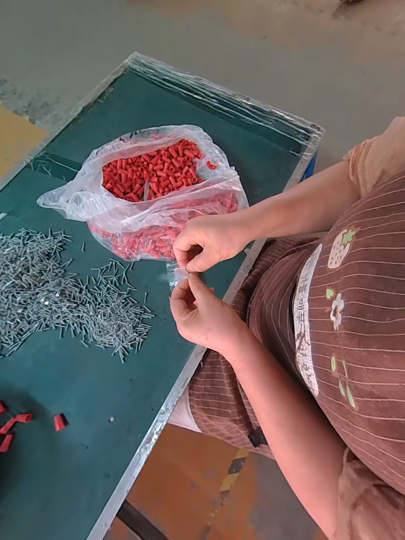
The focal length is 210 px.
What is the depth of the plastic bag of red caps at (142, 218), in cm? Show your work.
Edge pixels: (37, 200), (247, 206)
True size ~ 44.5 cm
Size in pixels = sqrt((247 - 37)**2 + (206 - 200)**2) = 210 px
Distance = focal length * true size / size in pixels = 210 * 44.5 / 210 = 44.5 cm
